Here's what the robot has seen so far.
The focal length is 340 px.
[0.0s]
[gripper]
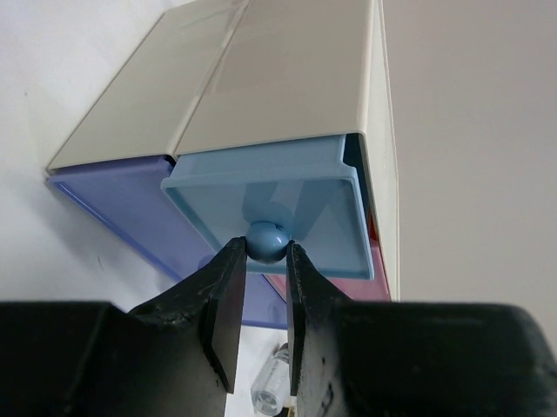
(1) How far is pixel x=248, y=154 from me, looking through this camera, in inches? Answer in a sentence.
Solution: Looking through the camera, pixel x=248, y=154 is about 5.2 inches away.
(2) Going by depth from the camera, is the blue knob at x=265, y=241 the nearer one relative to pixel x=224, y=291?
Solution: No
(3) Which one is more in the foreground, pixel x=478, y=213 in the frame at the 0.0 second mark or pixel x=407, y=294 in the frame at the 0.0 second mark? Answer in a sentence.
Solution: Between pixel x=478, y=213 in the frame at the 0.0 second mark and pixel x=407, y=294 in the frame at the 0.0 second mark, the one closer to the camera is pixel x=478, y=213 in the frame at the 0.0 second mark.
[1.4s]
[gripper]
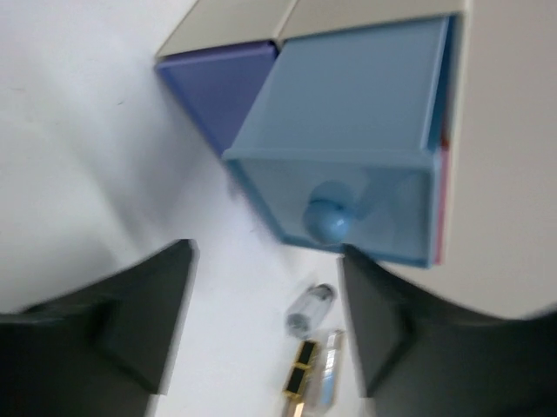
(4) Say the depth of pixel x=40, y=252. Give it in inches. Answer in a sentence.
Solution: From the viewpoint of this photo, pixel x=40, y=252 is 6.0 inches away.
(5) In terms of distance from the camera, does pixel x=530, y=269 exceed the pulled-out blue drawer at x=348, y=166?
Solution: Yes
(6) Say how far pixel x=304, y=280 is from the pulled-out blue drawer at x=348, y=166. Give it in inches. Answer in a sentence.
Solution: The distance separating pixel x=304, y=280 and the pulled-out blue drawer at x=348, y=166 is roughly 13.7 inches.
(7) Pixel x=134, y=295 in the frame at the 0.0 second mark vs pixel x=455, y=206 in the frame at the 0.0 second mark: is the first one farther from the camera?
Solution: No
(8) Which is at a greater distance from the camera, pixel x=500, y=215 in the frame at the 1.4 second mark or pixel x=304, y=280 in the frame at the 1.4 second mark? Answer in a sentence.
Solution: Looking at pixel x=500, y=215 in the frame at the 1.4 second mark and pixel x=304, y=280 in the frame at the 1.4 second mark, the one further back is pixel x=500, y=215 in the frame at the 1.4 second mark.
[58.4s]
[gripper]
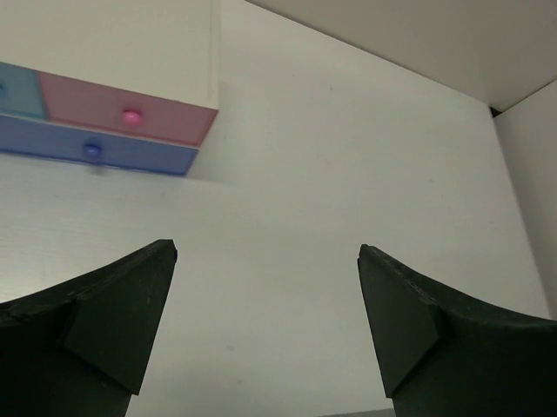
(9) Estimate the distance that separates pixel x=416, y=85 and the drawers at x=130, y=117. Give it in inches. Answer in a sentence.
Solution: The real-world distance between pixel x=416, y=85 and the drawers at x=130, y=117 is approximately 27.6 inches.
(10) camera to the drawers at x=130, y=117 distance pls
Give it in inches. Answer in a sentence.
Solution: The depth at the drawers at x=130, y=117 is 12.2 inches.
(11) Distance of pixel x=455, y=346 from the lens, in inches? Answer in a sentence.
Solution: Pixel x=455, y=346 appears at a camera distance of 2.7 inches.
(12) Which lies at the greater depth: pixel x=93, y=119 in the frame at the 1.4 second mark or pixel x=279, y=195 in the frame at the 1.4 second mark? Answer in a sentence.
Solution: Out of pixel x=93, y=119 in the frame at the 1.4 second mark and pixel x=279, y=195 in the frame at the 1.4 second mark, the one further from the camera is pixel x=93, y=119 in the frame at the 1.4 second mark.
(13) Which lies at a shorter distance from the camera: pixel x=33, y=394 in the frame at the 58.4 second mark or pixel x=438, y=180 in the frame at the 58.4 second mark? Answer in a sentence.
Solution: Pixel x=33, y=394 in the frame at the 58.4 second mark and pixel x=438, y=180 in the frame at the 58.4 second mark differ in depth, and the closer of them is pixel x=33, y=394 in the frame at the 58.4 second mark.
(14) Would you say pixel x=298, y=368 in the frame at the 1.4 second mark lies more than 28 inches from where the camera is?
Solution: No
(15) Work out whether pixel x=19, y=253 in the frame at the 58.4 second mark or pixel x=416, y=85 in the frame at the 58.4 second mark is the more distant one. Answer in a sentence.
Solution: Ranking pixel x=19, y=253 in the frame at the 58.4 second mark and pixel x=416, y=85 in the frame at the 58.4 second mark by depth, the farther comes out as pixel x=416, y=85 in the frame at the 58.4 second mark.
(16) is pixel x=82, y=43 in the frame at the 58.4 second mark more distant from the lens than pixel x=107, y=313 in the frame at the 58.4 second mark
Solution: Yes
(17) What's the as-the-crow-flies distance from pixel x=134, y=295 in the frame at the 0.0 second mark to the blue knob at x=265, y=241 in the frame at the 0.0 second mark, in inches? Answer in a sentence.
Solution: The actual distance between pixel x=134, y=295 in the frame at the 0.0 second mark and the blue knob at x=265, y=241 in the frame at the 0.0 second mark is close to 5.3 inches.
